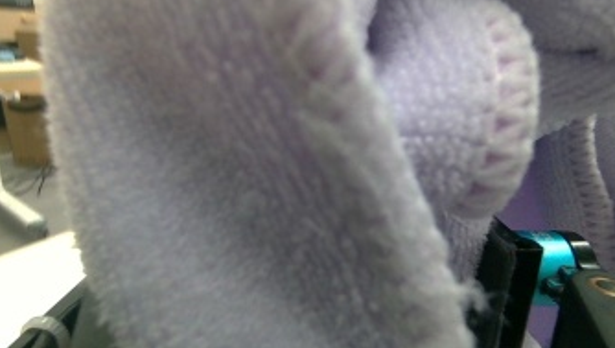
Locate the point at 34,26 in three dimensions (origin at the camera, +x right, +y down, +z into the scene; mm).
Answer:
(-1426, -768, 2070)

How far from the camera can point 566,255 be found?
79 mm

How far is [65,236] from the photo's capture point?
436 millimetres

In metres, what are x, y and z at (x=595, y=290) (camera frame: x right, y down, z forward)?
(0.049, 0.020, 0.068)

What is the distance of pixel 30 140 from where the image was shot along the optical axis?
199.0 centimetres

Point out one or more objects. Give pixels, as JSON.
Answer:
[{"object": "fleecy towel", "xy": [277, 183]}]

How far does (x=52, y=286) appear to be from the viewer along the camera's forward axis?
33.5cm

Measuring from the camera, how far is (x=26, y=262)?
15.04 inches

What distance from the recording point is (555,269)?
7.9 cm

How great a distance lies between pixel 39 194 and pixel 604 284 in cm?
213.9

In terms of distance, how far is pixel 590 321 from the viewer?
6.3 centimetres

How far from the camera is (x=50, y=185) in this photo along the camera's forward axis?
1.872 meters
